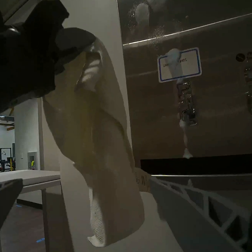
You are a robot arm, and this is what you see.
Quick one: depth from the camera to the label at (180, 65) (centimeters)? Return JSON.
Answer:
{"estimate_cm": 39.3}
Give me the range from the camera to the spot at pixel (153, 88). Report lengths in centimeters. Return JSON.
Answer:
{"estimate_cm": 41.5}
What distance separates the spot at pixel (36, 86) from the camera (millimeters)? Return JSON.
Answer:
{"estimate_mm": 162}
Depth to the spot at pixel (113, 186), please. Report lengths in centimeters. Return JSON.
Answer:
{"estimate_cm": 19.7}
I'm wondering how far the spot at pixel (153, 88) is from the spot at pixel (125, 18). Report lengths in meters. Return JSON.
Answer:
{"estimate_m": 0.201}
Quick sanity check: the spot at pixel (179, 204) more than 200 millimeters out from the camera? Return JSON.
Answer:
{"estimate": false}
